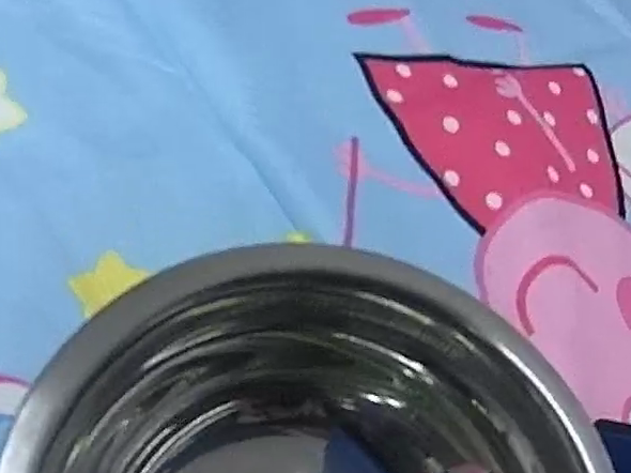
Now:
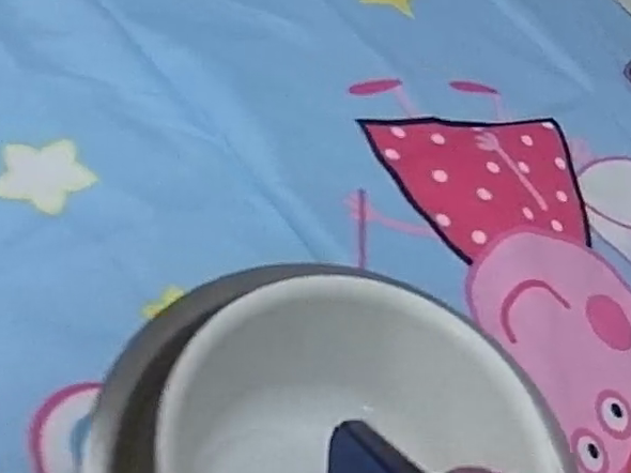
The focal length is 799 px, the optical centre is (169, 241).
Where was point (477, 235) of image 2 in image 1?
[492, 199]
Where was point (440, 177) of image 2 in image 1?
[450, 126]
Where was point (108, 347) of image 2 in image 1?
[28, 318]
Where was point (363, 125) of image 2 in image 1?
[361, 60]
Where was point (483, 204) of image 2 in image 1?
[501, 161]
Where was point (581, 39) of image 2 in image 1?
out of view
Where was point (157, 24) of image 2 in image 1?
out of view
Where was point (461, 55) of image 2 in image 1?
out of view
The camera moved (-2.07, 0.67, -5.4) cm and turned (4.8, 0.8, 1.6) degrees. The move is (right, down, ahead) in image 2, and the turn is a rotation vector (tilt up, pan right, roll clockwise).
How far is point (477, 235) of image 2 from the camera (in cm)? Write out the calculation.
Same point in image 1: (492, 199)
Lens distortion: too large to triangulate
Depth by eye ≈ 32.5 cm
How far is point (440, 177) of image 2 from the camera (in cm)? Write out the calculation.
Same point in image 1: (450, 126)
Lens distortion: too large to triangulate
Depth by eye ≈ 34.3 cm
